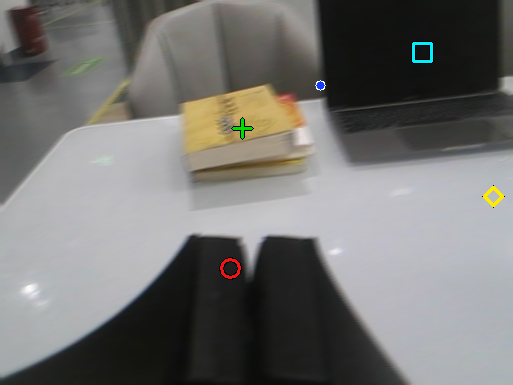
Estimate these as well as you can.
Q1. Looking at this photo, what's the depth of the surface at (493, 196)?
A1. 55.9 cm

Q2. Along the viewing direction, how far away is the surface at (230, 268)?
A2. 10.2 cm

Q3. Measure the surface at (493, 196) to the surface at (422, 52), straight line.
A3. 35.8 cm

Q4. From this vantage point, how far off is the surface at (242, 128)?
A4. 65.7 cm

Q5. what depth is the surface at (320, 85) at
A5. 109.3 cm

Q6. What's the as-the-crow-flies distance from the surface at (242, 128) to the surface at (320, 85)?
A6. 49.2 cm

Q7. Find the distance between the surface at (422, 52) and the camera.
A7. 82.2 cm

